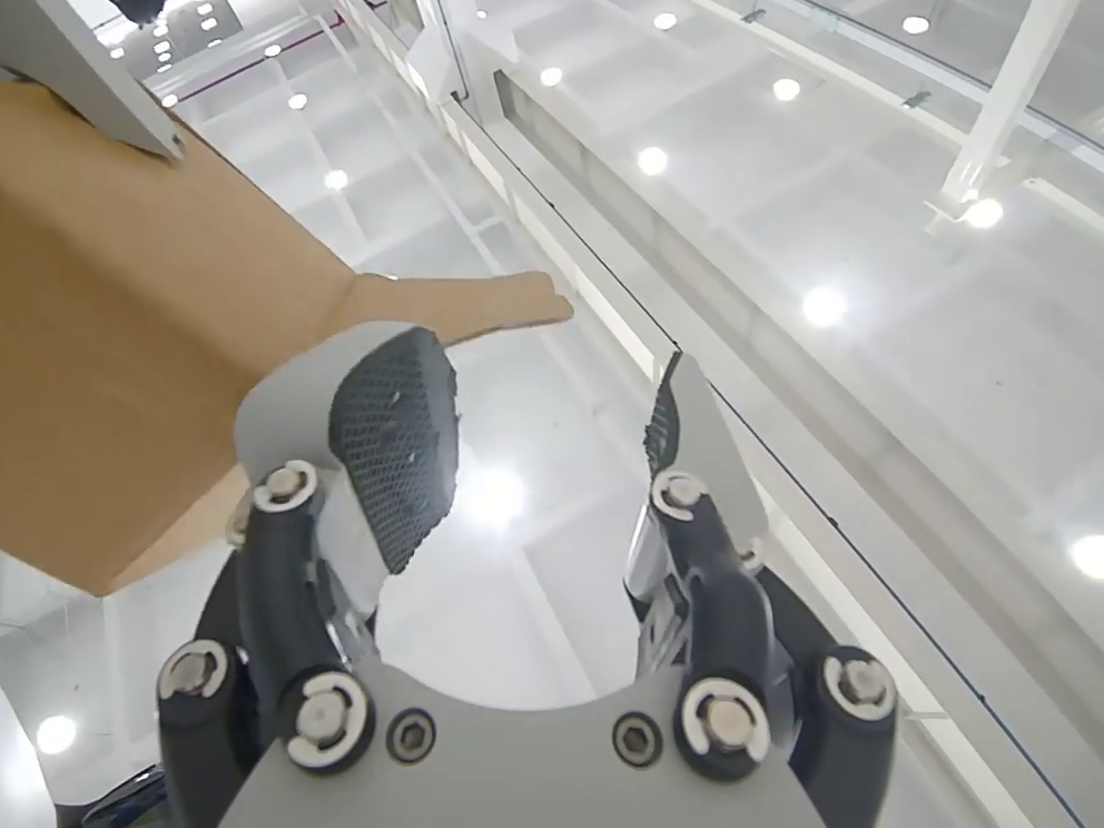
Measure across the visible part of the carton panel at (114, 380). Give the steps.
Actual size ≈ 10.7 cm
Edge pixels: (35, 566), (214, 149)
Apparent size = √((214 − 35)² + (566 − 149)²) = 454 px
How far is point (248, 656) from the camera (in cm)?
6.9
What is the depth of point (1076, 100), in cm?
330.4
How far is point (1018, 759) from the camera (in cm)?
272.0
